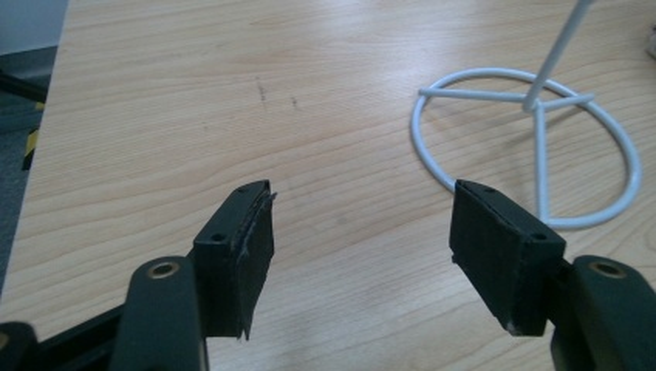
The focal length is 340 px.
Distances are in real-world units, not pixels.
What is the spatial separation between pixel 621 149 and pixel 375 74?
0.170 m

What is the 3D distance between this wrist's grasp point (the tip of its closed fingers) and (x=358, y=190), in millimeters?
82

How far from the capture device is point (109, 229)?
0.596 feet

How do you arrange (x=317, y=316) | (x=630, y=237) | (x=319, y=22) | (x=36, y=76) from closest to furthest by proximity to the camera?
(x=317, y=316) < (x=630, y=237) < (x=319, y=22) < (x=36, y=76)

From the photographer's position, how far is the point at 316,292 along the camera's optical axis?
6.30 inches

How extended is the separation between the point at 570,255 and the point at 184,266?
184 millimetres

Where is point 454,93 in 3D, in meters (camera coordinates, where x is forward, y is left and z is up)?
(0.227, -0.085, 0.063)

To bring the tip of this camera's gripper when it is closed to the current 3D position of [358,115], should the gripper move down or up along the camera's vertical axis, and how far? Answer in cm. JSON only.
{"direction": "up", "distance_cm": 5.7}

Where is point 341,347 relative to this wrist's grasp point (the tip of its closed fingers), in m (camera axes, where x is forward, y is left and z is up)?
(0.032, 0.004, -0.063)

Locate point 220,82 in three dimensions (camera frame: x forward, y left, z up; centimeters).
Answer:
(25.6, 8.2, 7.9)

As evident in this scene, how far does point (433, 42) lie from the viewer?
28.7 cm

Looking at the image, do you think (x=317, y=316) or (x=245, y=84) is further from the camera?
(x=245, y=84)

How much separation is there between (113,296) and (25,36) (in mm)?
1444

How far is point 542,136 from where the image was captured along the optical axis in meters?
0.186

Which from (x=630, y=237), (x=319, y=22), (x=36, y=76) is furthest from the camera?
(x=36, y=76)

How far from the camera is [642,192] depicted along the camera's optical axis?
0.193 metres

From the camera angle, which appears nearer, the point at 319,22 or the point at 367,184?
the point at 367,184

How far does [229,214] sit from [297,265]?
9.6 cm

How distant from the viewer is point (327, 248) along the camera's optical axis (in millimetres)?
174

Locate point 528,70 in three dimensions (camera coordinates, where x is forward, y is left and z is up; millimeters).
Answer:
(263, -158, 91)

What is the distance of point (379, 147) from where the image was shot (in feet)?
0.705

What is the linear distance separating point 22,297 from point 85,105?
14.2cm

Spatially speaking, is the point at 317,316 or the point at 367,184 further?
the point at 367,184

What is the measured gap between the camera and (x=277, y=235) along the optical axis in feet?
0.585

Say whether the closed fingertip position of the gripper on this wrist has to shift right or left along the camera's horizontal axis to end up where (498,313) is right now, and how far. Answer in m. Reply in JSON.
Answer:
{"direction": "right", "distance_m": 0.032}

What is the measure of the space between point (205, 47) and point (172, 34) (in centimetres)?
4.0

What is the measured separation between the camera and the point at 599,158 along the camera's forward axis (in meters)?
0.208
